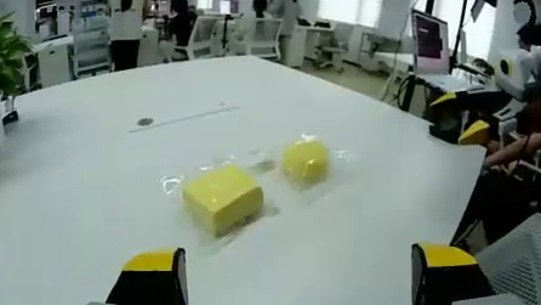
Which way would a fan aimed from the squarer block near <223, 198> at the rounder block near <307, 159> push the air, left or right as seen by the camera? Right.
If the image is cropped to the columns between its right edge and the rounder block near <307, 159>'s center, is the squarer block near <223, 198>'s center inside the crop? No.
